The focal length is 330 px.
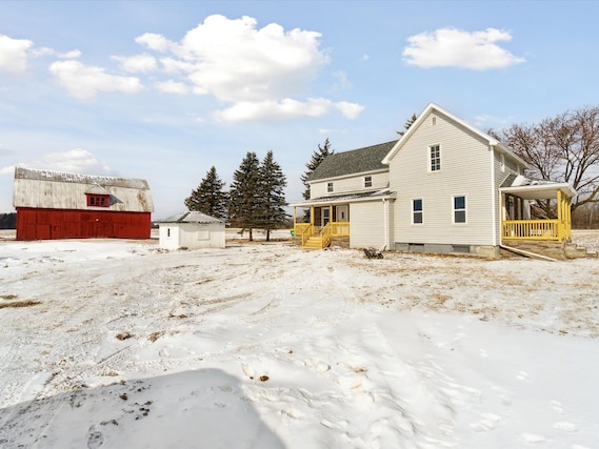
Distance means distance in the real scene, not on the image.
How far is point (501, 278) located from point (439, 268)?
8.11 feet

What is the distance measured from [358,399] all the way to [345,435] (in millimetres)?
659

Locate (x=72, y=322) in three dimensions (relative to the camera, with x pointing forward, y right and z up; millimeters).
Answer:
(6534, -4502, -1939)

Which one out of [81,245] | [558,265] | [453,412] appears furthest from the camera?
[81,245]

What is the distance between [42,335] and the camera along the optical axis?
18.8 ft

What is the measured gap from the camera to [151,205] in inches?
1494

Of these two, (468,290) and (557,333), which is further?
(468,290)

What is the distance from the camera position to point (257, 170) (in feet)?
124

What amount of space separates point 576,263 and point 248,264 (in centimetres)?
1445

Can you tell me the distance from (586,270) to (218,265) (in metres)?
14.6

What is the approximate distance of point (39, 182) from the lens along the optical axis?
109 feet

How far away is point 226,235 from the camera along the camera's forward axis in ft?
160

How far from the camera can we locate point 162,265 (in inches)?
591

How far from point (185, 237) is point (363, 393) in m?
22.3

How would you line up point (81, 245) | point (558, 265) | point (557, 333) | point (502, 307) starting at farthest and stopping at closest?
point (81, 245) > point (558, 265) > point (502, 307) > point (557, 333)

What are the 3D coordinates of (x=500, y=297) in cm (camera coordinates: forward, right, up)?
(824, 510, -184)

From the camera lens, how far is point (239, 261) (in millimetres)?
16458

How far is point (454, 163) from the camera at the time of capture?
1809 centimetres

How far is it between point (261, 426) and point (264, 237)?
4315 centimetres

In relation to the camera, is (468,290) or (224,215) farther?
(224,215)

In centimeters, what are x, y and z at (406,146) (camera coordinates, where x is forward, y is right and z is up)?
(2014, 665, 482)

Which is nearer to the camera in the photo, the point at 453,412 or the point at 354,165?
the point at 453,412

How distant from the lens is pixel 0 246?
23.0 meters
